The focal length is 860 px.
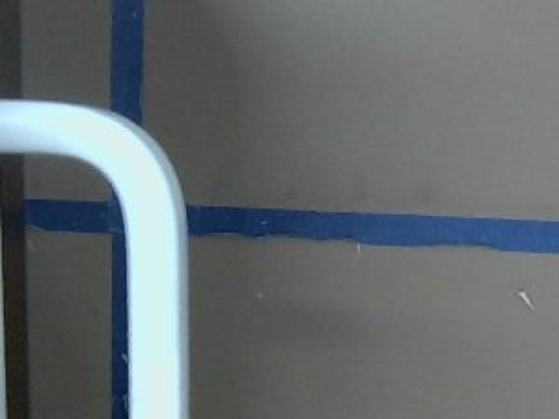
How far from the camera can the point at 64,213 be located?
0.274 meters

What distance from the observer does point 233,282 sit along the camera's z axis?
0.269 meters

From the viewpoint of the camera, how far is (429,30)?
0.254 metres

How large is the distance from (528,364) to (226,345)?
0.093m

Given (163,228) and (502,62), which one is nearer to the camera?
(163,228)

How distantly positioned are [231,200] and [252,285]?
2.7 cm

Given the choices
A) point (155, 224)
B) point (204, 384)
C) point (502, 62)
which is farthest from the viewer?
point (204, 384)

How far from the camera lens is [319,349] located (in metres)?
0.267

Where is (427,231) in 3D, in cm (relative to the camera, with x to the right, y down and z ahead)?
(4.5, 0.7, 26.0)

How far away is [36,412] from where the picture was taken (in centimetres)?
28.1

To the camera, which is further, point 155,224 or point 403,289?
point 403,289

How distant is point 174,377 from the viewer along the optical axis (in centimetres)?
13.0

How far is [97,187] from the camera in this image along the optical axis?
27.1 centimetres

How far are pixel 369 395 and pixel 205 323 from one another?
5.6cm

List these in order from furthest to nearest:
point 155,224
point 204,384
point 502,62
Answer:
1. point 204,384
2. point 502,62
3. point 155,224

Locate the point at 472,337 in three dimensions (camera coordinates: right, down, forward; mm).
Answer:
(59, 39, 261)

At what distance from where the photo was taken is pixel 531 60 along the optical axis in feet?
0.823

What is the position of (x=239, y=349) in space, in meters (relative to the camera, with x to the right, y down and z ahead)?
(-0.012, 0.044, 0.270)

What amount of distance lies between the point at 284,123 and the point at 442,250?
0.062m

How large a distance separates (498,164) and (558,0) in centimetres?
5.1

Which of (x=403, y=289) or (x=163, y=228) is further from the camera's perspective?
(x=403, y=289)

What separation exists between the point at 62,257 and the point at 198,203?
0.047 m

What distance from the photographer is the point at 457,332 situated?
26.1 centimetres
